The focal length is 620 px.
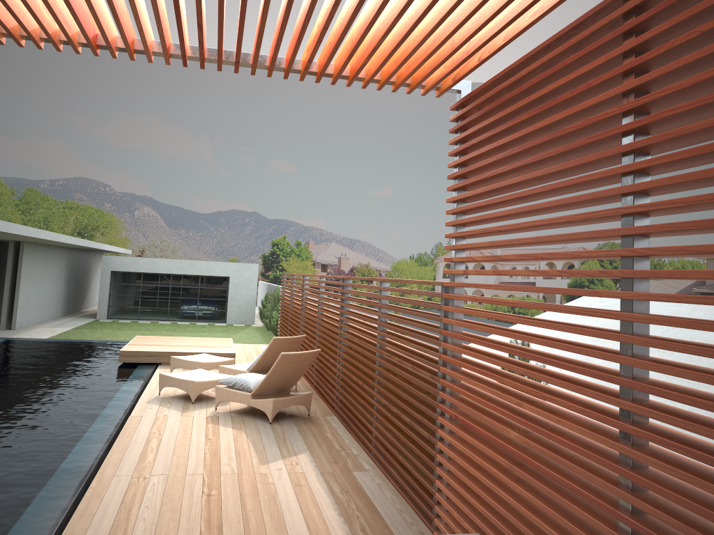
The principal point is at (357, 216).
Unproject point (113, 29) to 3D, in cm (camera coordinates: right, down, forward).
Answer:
(-151, -116, 382)

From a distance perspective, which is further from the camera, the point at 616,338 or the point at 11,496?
the point at 11,496

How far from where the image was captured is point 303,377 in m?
10.4

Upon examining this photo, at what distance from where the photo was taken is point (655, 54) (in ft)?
7.81

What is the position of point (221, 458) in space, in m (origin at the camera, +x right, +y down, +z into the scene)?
(-1.26, 2.25, 5.70)

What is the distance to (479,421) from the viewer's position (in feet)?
12.6

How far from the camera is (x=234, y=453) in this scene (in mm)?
5896

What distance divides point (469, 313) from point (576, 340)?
35.1 ft

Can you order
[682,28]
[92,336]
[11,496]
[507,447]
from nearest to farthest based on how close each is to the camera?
[682,28], [507,447], [11,496], [92,336]

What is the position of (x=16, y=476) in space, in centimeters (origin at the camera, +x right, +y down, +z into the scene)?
(-275, 211, 498)

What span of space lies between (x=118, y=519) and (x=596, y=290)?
11.7 feet

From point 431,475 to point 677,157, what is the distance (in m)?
3.03

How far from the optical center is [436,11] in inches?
128

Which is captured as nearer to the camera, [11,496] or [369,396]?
[11,496]

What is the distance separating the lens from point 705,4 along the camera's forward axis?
2.15 m

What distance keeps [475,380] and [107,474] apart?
10.8ft

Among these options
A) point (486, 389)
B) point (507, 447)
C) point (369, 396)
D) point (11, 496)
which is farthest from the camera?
point (369, 396)

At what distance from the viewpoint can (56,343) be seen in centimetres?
1310

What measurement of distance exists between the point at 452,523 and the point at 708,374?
2479 mm

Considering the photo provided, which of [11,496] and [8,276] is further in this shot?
[8,276]

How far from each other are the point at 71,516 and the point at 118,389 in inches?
170

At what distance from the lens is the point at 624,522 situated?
236 cm

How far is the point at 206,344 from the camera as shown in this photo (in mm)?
12266
